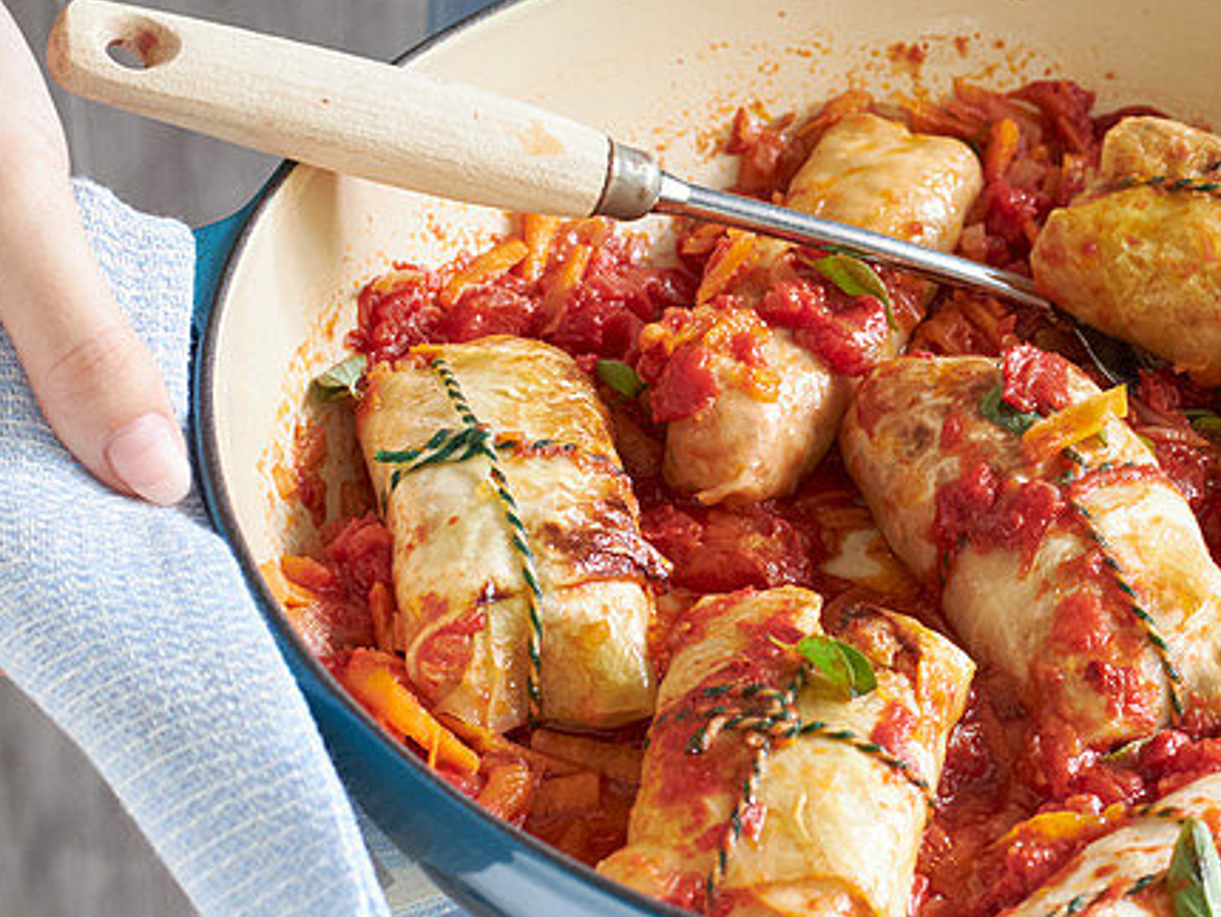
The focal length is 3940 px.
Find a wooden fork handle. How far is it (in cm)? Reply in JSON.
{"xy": [345, 114], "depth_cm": 70.8}
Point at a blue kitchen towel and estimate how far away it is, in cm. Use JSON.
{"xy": [154, 648], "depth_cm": 64.0}
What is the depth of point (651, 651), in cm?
72.5
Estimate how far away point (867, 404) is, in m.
0.766
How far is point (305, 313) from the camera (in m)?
0.748
